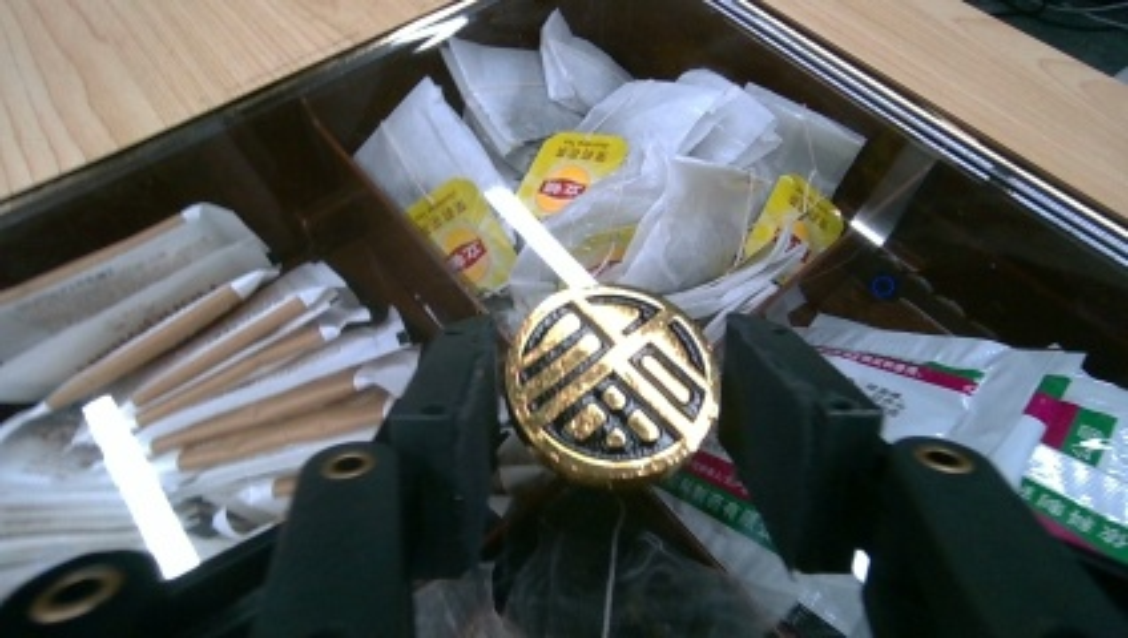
**Question:** Does the gold coin near column 613, row 378 have to move farther from or closer to the camera to get to the thin white sachet near column 586, row 75?
**Answer:** farther

**Question:** Toward the gold coin near column 613, row 378 in the image: is the thin white sachet near column 586, row 75 moved up or down?
**Answer:** down

**Question:** Is the gold coin near column 613, row 378 too wide for the jaws at an opening of 10 mm?
**Answer:** Yes.

